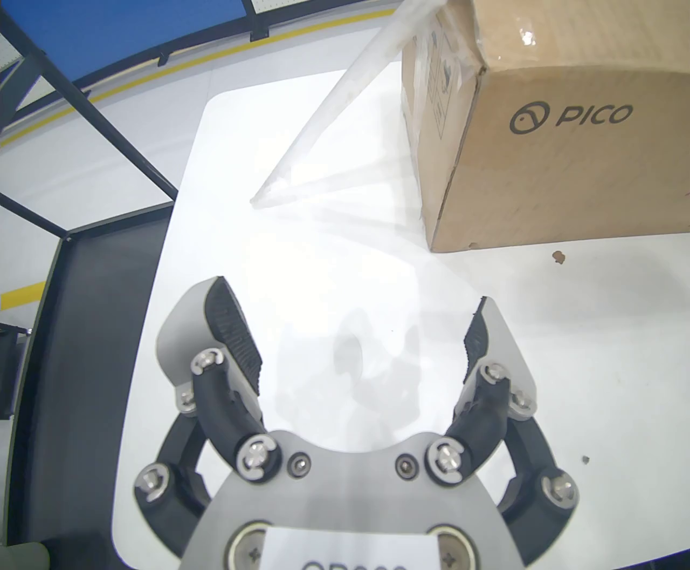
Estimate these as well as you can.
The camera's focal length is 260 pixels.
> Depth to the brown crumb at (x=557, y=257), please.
Approximately 230 millimeters.
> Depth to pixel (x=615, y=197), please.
Approximately 178 millimeters.
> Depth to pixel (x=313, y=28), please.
Approximately 1562 millimeters.
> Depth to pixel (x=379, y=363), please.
Approximately 221 millimeters.
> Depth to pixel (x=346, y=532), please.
Approximately 47 millimeters.
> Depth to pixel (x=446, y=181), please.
Approximately 169 millimeters.
